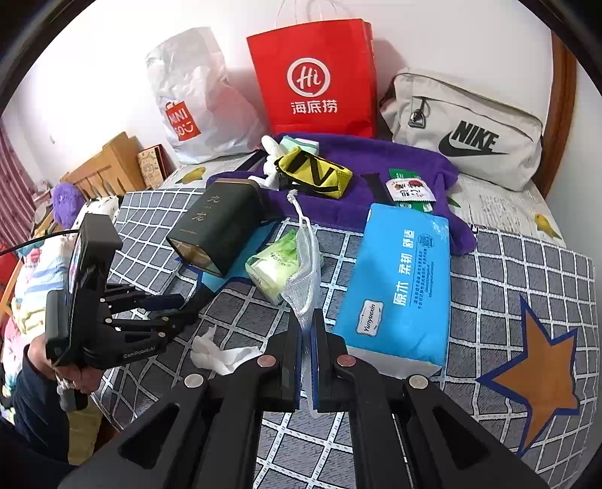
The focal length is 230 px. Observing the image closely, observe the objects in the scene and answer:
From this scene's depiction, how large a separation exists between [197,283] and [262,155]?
0.278 m

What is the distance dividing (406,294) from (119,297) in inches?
11.11

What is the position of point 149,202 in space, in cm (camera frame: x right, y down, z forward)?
(-34.2, -11.7, 41.7)

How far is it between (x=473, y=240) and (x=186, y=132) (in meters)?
0.570

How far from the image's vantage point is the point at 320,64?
316 millimetres

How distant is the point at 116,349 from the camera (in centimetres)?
12.7

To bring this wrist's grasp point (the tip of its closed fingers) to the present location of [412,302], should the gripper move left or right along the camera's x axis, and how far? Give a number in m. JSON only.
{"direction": "right", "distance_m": 0.079}

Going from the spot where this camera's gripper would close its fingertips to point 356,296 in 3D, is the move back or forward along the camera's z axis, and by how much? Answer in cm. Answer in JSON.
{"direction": "forward", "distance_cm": 4.5}

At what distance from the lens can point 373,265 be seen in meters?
0.188

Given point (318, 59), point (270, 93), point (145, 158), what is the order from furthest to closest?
point (145, 158), point (270, 93), point (318, 59)

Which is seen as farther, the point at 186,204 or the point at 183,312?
the point at 186,204

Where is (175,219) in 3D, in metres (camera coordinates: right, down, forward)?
(-0.234, -0.065, 0.367)

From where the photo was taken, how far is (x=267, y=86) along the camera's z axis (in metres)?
0.383

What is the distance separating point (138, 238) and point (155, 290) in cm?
16.7

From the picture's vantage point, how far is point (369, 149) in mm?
391

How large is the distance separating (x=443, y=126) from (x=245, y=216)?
365mm

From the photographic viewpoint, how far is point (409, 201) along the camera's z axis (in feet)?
0.945

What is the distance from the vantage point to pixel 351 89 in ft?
1.125

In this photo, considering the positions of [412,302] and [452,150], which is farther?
[452,150]

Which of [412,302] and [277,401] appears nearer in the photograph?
[277,401]

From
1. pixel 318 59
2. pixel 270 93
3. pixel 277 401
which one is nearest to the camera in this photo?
pixel 277 401

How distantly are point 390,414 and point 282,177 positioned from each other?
1.052 feet

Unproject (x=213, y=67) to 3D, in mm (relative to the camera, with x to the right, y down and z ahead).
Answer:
(-185, -377, 320)

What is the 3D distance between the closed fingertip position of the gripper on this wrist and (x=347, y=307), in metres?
0.051

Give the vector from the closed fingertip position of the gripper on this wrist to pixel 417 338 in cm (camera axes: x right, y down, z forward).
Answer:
(7.8, 2.2, 1.4)

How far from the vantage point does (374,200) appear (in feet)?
1.043

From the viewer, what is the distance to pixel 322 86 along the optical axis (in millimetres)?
353
